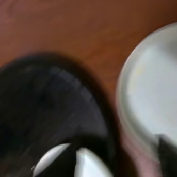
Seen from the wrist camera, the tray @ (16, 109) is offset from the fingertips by 7.9 inches left.
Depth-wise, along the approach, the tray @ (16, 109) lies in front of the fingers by 8.7 inches.
